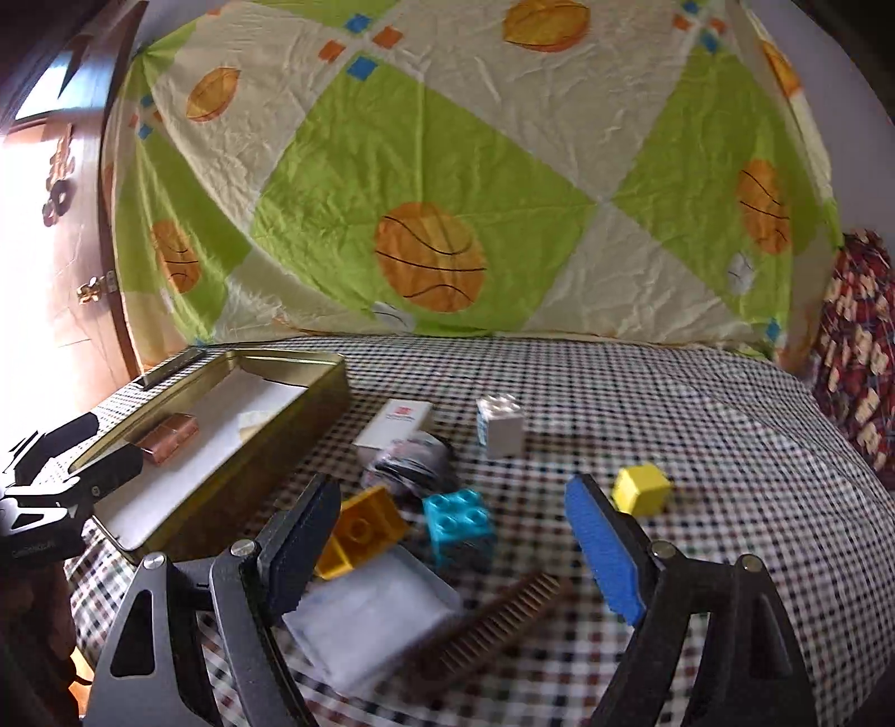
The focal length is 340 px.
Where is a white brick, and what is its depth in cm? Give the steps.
Location: (501, 428)
Opposite edges: (499, 395), (503, 458)
Apparent size = sqrt((503 - 499)^2 + (458 - 395)^2) = 63 px
Actual size ≈ 5.1 cm
Depth = focal length * actual size / apparent size = 340 * 5.1 / 63 = 27.5 cm
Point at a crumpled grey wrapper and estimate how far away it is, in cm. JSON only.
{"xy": [409, 465], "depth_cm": 20.2}
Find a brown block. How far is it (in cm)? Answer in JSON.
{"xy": [168, 437], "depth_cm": 25.9}
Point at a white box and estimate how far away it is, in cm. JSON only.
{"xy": [395, 425], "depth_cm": 27.1}
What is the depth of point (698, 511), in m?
0.19
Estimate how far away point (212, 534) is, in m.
0.17
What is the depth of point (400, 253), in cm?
44.5
